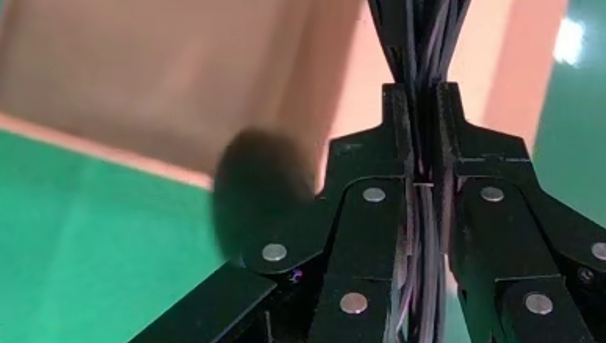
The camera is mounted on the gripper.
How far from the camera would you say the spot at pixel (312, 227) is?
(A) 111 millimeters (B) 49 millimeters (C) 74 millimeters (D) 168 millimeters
A

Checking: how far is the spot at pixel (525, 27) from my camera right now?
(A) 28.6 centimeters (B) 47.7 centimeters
B

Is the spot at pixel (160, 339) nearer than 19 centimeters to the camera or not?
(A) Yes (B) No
A

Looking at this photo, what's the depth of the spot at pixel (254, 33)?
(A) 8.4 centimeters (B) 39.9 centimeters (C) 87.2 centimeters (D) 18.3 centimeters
B

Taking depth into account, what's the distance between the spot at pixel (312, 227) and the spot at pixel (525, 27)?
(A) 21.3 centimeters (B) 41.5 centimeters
B

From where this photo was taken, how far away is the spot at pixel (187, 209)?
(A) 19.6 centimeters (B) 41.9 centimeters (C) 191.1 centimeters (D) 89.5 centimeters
B

